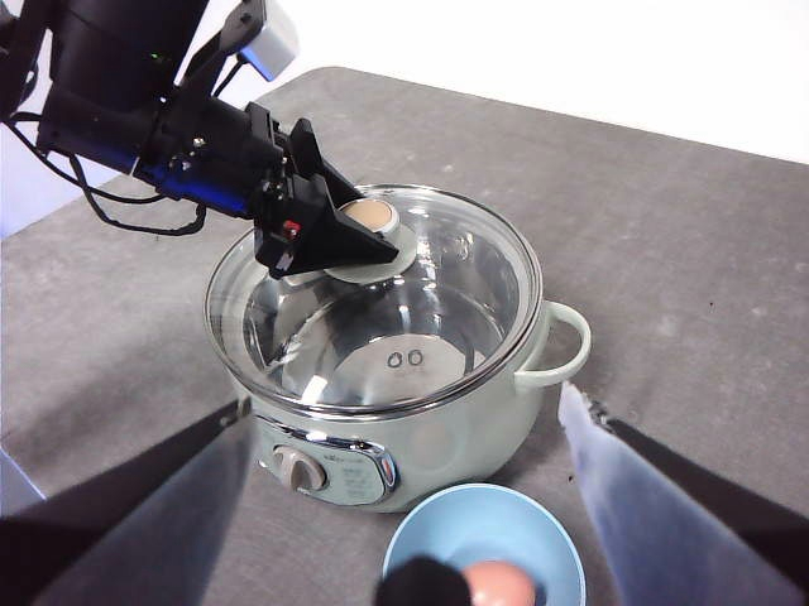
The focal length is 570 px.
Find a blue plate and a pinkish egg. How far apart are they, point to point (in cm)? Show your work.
Blue plate: pixel (417, 543), depth ≈ 38.3 cm
Pinkish egg: pixel (501, 583), depth ≈ 35.3 cm
Difference in the image plane ≈ 5.3 cm
Depth difference = 38.3 − 35.3 = 3.0 cm
Distance = √(difference in the image plane² + depth difference²) = √(5.3² + 3.0²) = 6.1 cm
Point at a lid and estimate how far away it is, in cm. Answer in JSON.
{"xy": [417, 316], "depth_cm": 51.3}
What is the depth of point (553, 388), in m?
0.50
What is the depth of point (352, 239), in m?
0.37
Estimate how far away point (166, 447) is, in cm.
10.0
